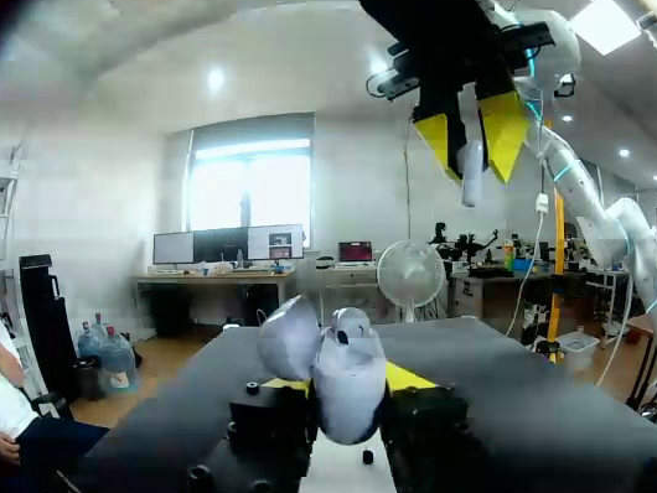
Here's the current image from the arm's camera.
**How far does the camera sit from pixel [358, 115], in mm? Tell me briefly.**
Pixel [358, 115] is at a depth of 2758 millimeters.

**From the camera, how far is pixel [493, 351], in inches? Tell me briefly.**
Pixel [493, 351] has a depth from the camera of 15.8 inches.

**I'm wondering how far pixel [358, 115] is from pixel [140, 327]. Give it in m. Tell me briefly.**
Taking depth into account, pixel [140, 327] and pixel [358, 115] are 3.381 meters apart.

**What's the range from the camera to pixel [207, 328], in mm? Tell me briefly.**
The distance from the camera to pixel [207, 328] is 2661 millimeters.

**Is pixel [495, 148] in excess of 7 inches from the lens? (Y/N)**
N.

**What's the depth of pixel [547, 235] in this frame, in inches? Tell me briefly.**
Relative to the camera, pixel [547, 235] sits at a depth of 96.1 inches.

